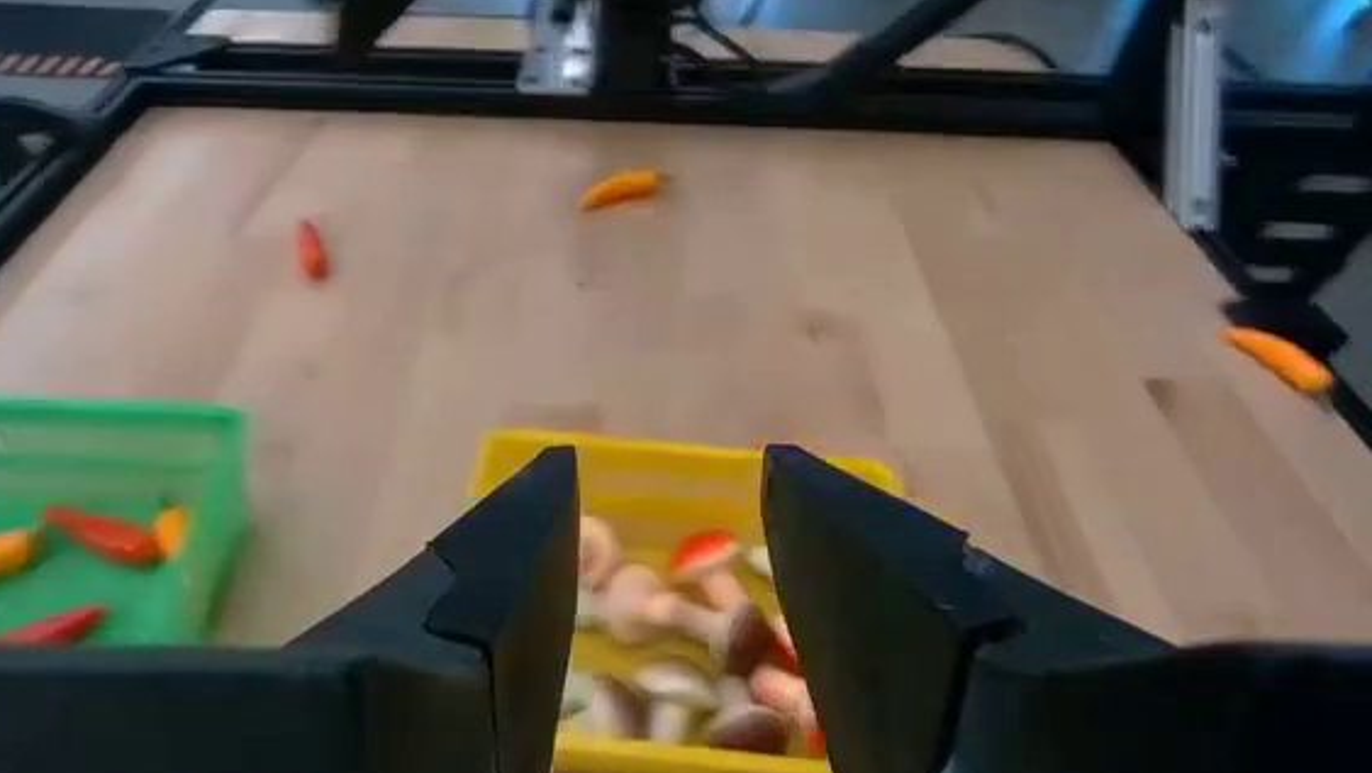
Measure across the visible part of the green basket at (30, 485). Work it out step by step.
Real size ≈ 8.4 cm
Edges: (30, 401), (30, 620)
Apparent size = 620 - 401 = 219 px
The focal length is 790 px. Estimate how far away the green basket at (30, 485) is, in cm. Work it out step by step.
Depth = focal length · real size / apparent size = 790 · 8.4 / 219 = 30.3 cm
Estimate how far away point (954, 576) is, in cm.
6.8
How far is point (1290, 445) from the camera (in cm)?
37.8
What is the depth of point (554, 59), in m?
0.598
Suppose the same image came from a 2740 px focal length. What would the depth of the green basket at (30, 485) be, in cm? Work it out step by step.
Depth = focal length · real size / apparent size = 2740 · 8.4 / 219 = 105.1 cm
